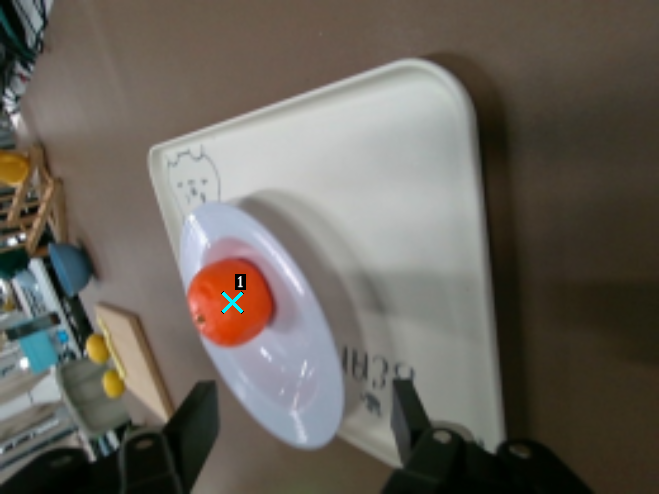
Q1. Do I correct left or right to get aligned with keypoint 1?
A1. Left

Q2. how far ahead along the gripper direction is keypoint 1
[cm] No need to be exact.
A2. 16 centimeters

